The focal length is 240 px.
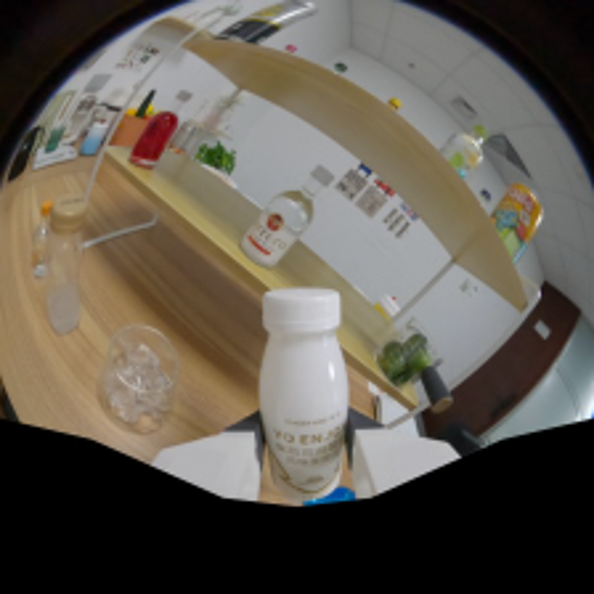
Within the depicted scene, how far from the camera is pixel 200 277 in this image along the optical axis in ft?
1.287

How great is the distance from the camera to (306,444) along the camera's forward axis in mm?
91

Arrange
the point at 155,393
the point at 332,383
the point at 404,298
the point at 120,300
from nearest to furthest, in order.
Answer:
the point at 332,383 < the point at 155,393 < the point at 120,300 < the point at 404,298

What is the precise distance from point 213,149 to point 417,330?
1435mm

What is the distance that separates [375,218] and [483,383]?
227.2cm

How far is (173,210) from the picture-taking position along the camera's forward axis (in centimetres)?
16.9

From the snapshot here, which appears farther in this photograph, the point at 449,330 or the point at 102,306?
the point at 449,330

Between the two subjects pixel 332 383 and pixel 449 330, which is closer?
pixel 332 383

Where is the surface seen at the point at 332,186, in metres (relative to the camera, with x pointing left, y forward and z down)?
(-0.298, 1.765, -0.935)

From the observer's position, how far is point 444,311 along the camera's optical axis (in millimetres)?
2020

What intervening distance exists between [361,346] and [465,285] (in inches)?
91.36

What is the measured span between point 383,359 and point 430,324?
90.46 inches

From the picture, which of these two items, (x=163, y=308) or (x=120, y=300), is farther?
(x=163, y=308)

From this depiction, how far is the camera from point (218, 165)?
1.170 m

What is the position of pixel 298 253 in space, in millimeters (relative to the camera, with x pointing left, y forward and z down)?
(-2, 304, -60)

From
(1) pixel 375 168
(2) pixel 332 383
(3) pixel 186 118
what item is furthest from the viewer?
(3) pixel 186 118

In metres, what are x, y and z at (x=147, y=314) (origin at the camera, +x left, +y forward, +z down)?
(0.197, 0.259, 0.021)

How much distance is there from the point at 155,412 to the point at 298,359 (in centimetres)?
15.5

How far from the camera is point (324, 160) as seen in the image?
1.684m

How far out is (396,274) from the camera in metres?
1.965

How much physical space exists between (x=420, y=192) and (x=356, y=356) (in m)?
0.191

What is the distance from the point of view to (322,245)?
6.486 ft

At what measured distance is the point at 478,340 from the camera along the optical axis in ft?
6.803
